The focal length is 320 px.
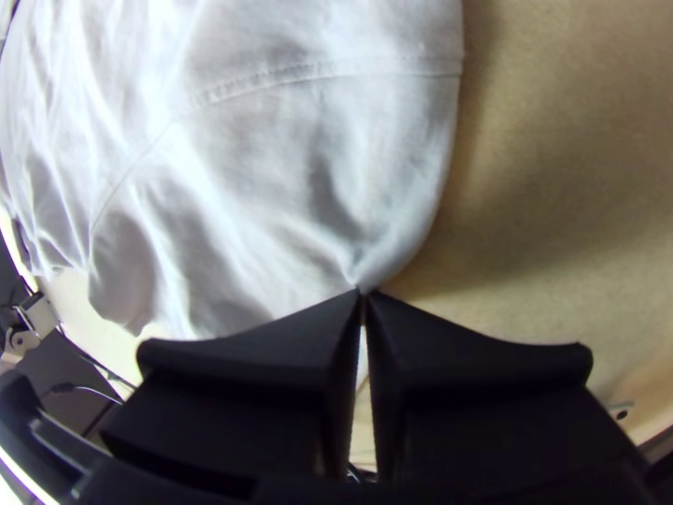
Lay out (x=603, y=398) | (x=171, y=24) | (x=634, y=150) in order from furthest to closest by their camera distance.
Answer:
(x=603, y=398) → (x=171, y=24) → (x=634, y=150)

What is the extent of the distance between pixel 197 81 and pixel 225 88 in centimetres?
1.1

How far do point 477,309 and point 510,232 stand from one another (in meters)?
0.03

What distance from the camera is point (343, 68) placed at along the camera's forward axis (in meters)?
0.07

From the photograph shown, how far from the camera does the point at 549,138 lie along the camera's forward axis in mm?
69

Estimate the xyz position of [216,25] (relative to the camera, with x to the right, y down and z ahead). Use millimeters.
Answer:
(-39, -67, 75)

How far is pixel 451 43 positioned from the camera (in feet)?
0.21

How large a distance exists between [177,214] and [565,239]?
0.14 meters

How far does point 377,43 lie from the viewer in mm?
68

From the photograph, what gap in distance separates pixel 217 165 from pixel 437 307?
9.1 centimetres

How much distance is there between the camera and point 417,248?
0.10 meters

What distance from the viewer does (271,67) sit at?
80 mm

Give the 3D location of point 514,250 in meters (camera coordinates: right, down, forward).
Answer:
(0.055, 0.000, 0.090)

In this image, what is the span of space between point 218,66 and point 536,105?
0.310 feet

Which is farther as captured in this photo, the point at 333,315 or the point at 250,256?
the point at 250,256

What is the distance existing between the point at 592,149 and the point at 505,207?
0.03 m

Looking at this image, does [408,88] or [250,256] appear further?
[250,256]

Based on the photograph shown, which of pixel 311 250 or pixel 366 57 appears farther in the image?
pixel 311 250

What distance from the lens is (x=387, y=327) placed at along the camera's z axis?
0.07 m

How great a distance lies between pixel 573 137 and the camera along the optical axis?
6.6cm

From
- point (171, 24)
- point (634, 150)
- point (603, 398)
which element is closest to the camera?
point (634, 150)

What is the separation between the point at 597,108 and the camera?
0.193 ft

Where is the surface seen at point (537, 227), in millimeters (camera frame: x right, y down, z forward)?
(61, -6, 83)
